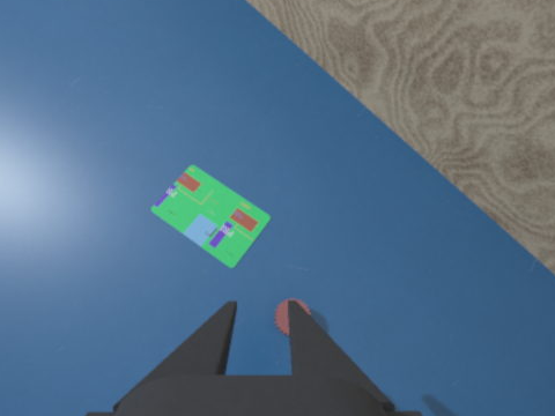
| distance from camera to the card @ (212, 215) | 10.2 inches |
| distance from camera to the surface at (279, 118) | 11.9 inches |
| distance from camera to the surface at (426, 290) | 9.8 inches |
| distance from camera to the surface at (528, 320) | 9.6 inches |
